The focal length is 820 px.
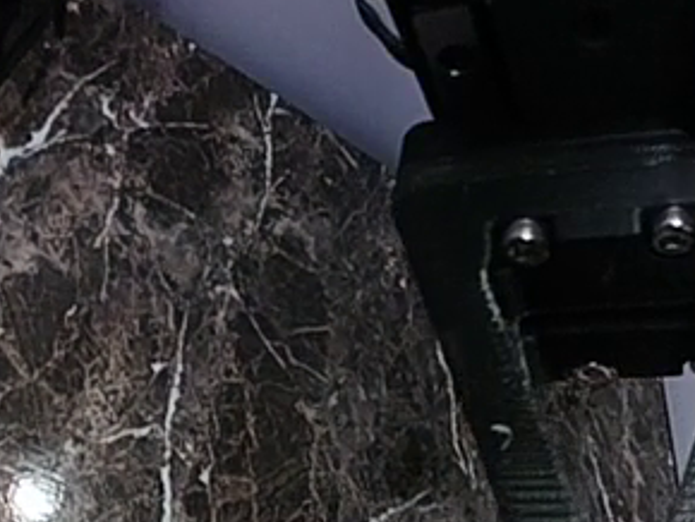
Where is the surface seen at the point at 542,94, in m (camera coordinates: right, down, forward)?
(0.027, -0.024, 0.114)

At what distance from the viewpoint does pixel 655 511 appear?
0.706 m

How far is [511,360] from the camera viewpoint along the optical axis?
4.20 inches

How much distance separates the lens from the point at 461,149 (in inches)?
4.83

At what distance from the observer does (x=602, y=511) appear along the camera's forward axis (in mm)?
659

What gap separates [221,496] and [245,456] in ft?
0.112

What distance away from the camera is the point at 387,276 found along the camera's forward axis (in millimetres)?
659

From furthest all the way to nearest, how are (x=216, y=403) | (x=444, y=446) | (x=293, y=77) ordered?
1. (x=293, y=77)
2. (x=444, y=446)
3. (x=216, y=403)

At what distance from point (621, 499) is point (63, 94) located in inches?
22.38

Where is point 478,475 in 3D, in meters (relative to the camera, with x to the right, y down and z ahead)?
(0.096, 0.160, 0.592)

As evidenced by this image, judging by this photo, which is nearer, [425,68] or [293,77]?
[425,68]

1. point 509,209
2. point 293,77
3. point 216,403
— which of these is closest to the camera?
point 509,209

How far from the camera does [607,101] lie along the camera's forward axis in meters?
0.112

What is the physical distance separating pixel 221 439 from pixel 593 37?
1.352 ft

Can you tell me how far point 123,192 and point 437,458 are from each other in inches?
11.37

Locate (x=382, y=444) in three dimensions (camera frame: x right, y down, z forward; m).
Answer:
(0.023, 0.126, 0.555)

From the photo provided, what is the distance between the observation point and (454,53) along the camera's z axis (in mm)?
118

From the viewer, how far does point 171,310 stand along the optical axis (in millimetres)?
510

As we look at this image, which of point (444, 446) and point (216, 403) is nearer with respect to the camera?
point (216, 403)

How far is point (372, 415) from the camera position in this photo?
564mm

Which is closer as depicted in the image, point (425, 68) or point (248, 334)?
point (425, 68)

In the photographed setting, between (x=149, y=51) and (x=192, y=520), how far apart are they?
0.375 m

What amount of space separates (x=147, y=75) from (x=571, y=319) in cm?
55.1
